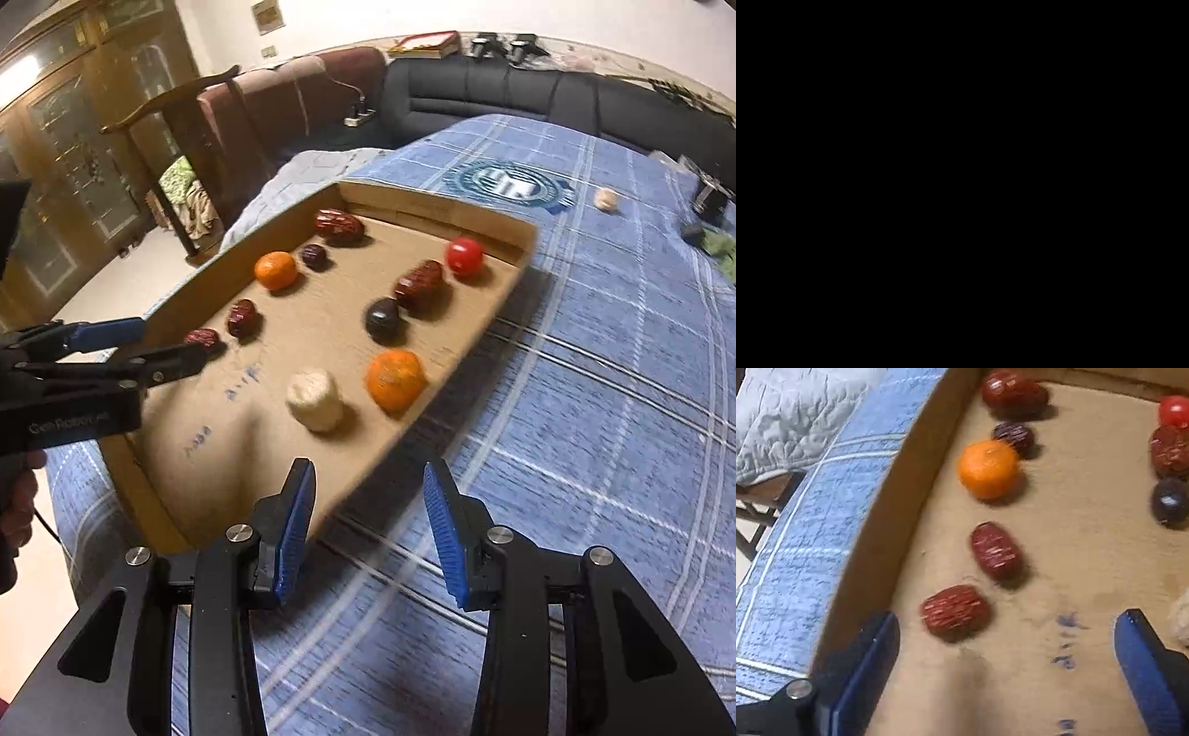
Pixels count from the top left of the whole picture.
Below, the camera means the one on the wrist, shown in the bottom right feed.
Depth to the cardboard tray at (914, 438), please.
About 7.5 inches
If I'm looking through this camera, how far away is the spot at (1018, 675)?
About 6.0 inches
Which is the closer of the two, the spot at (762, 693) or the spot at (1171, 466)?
The spot at (762, 693)
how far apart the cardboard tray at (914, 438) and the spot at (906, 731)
About 5.7 inches
